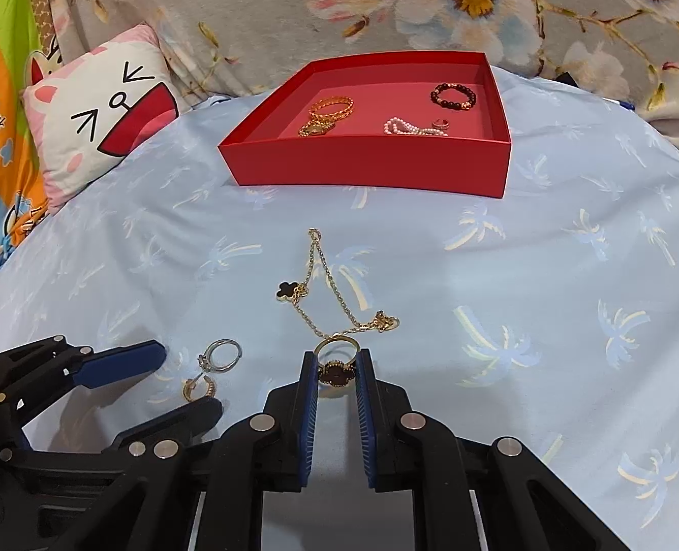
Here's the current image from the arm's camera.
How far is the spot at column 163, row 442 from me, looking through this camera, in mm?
64

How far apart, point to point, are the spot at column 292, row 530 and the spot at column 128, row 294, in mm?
207

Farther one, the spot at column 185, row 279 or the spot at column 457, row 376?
spot at column 185, row 279

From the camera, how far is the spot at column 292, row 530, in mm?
93

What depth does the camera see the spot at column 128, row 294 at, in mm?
208

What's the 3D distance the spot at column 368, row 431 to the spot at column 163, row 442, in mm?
55

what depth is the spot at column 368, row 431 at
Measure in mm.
77

